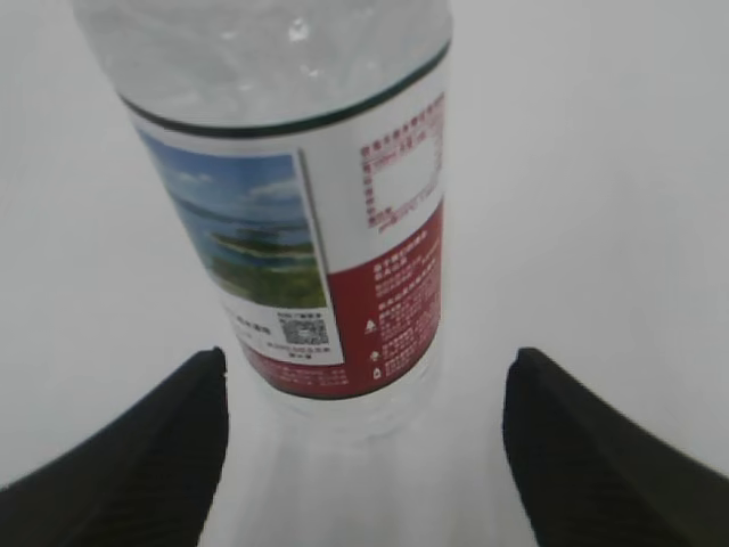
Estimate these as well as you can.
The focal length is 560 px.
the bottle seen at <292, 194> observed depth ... 0.098 meters.
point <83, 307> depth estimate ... 0.226 meters.
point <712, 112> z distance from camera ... 0.270 meters.
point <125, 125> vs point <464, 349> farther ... Point <125, 125>.
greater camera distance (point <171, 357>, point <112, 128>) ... Point <112, 128>.
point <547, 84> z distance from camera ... 0.298 meters.
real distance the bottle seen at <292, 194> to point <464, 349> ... 0.119 meters.
